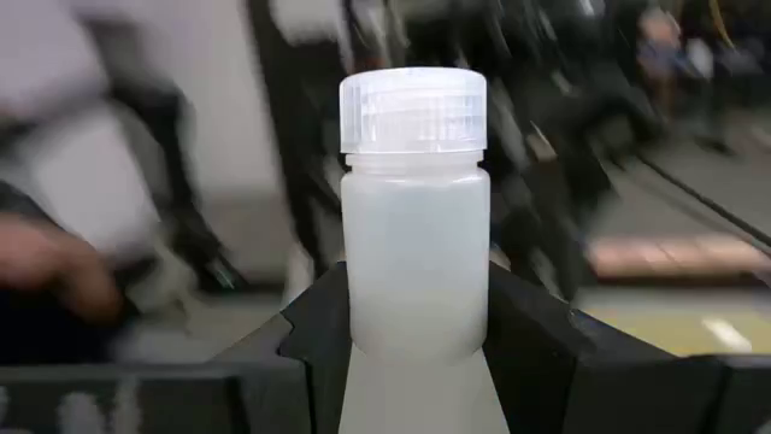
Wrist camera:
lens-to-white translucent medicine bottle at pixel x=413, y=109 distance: 7.5 centimeters
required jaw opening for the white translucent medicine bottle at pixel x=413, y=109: 3.0 centimeters
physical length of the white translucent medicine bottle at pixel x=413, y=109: 6.1 centimeters
